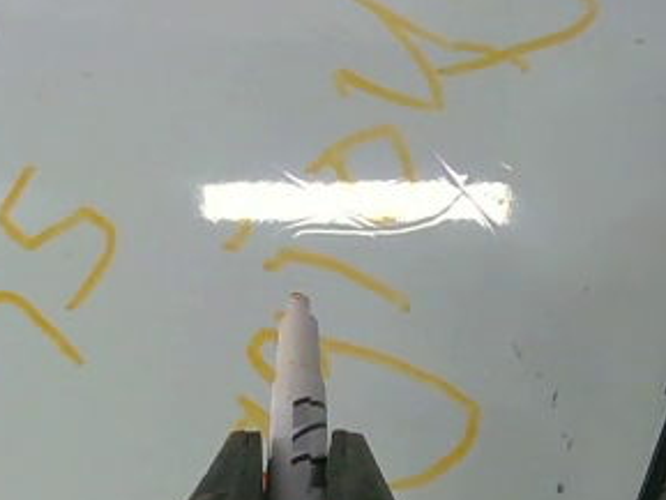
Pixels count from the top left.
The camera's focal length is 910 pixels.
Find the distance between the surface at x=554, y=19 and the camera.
279mm.
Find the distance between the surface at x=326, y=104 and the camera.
292mm.
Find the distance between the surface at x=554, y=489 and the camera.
260mm.
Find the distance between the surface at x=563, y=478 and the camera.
260mm.
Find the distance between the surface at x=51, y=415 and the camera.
299mm.
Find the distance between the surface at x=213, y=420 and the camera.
286mm.
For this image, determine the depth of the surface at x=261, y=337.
286mm.
